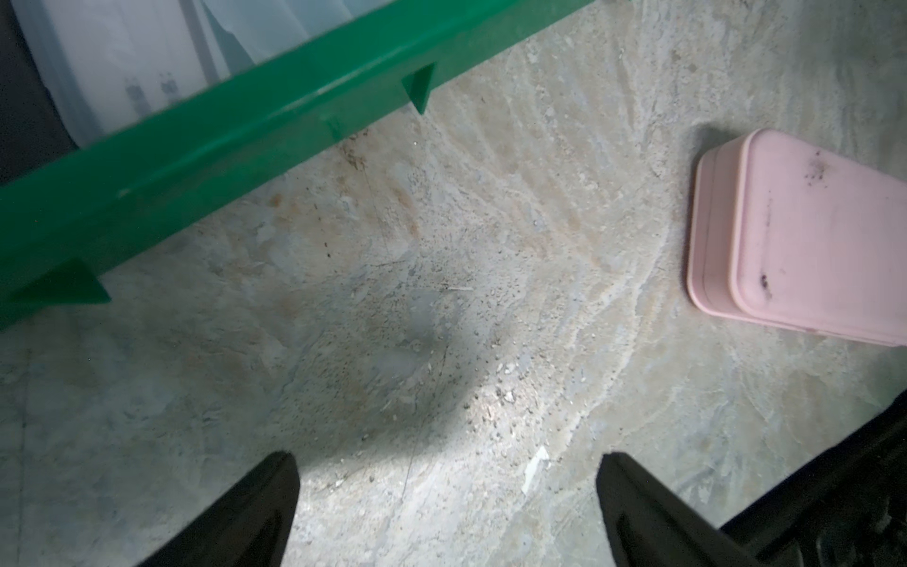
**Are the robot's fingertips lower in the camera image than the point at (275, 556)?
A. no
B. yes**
A. no

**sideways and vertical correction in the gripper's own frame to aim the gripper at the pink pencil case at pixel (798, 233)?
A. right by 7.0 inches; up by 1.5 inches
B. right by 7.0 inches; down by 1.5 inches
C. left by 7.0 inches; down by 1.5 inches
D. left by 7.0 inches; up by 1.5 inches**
A. right by 7.0 inches; up by 1.5 inches

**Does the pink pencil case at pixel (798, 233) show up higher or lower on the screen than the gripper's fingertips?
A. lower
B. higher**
B. higher

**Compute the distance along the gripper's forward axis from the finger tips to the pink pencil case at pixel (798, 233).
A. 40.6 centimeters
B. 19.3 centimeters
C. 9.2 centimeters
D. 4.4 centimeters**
C. 9.2 centimeters

